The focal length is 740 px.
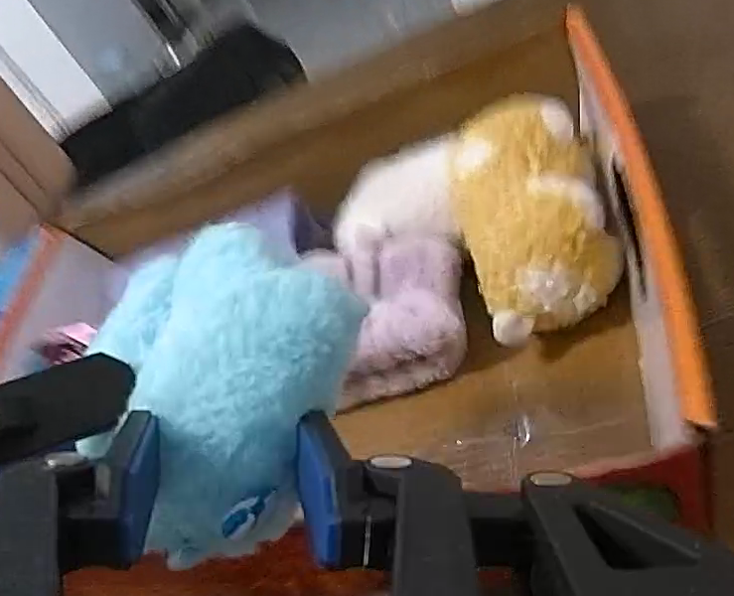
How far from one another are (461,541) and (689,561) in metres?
0.027

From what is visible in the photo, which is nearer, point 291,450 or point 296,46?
point 291,450

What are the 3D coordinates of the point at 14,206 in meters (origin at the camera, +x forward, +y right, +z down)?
(0.525, -0.272, -0.070)

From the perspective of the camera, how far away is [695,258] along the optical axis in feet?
0.923

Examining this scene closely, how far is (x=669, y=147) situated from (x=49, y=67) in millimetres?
2775

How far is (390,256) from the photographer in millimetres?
309

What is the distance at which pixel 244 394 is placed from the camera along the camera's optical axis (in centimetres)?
13.4

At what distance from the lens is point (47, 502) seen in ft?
0.263

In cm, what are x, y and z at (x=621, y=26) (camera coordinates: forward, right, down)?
(41.7, 16.3, -16.2)

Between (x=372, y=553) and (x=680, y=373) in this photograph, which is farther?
(x=680, y=373)

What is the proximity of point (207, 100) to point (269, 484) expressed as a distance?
43.40 inches

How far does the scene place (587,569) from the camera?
0.071 meters

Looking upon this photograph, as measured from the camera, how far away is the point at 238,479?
5.17 inches

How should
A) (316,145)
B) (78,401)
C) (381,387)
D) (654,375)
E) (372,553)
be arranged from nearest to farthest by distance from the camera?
(372,553) → (78,401) → (654,375) → (381,387) → (316,145)

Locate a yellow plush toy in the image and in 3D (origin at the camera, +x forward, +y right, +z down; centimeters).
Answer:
[533, 224], at (26.4, 6.1, -2.6)

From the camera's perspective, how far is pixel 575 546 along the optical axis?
78 millimetres

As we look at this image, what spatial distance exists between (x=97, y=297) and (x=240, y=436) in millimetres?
326

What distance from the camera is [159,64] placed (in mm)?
3268
